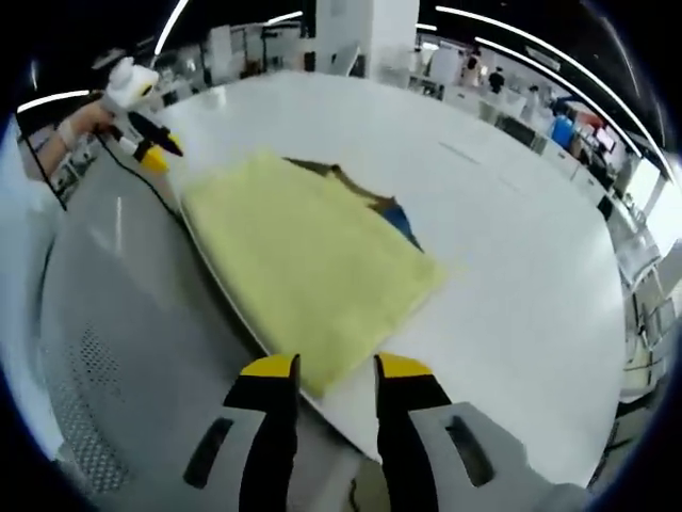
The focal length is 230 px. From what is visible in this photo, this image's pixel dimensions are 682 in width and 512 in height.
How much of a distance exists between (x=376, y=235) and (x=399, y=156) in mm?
237

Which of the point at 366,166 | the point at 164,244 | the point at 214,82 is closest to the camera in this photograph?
the point at 164,244

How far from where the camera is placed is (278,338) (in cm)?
19.2

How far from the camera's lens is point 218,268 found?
0.235 meters

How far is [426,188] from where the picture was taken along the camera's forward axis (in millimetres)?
350

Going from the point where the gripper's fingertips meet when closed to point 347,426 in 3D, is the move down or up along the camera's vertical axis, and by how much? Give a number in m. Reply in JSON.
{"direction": "down", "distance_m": 0.085}

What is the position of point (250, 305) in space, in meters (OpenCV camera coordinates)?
(-0.086, 0.049, 0.211)

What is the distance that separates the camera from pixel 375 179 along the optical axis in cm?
35.4

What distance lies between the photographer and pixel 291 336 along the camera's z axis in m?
0.194

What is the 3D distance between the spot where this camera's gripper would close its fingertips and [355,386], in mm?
71

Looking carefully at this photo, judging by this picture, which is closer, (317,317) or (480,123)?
(317,317)

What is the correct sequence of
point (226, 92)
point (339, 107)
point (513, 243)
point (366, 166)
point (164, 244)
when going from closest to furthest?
1. point (164, 244)
2. point (513, 243)
3. point (366, 166)
4. point (339, 107)
5. point (226, 92)

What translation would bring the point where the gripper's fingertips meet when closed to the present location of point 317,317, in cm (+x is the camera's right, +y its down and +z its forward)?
(-3.0, 0.2, 8.1)

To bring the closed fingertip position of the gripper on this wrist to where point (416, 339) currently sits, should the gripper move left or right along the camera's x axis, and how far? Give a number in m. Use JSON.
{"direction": "right", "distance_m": 0.065}

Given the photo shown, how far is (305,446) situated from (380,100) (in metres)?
0.983

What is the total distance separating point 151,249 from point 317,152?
0.342 meters

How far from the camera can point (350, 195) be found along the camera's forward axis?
0.319m

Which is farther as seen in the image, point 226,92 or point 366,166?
point 226,92

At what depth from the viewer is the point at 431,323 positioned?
0.683ft

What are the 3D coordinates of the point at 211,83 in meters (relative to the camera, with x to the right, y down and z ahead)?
(-3.378, -4.647, 4.032)

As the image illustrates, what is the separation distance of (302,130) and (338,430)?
1.845ft

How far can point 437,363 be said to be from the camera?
18.3 cm

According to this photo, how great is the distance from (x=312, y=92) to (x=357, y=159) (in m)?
0.664

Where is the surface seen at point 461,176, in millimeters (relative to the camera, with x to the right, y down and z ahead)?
(255, -163, 391)

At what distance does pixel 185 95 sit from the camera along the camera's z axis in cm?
335.8

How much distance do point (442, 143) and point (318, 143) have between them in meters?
0.323

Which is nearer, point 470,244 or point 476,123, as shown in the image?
point 470,244
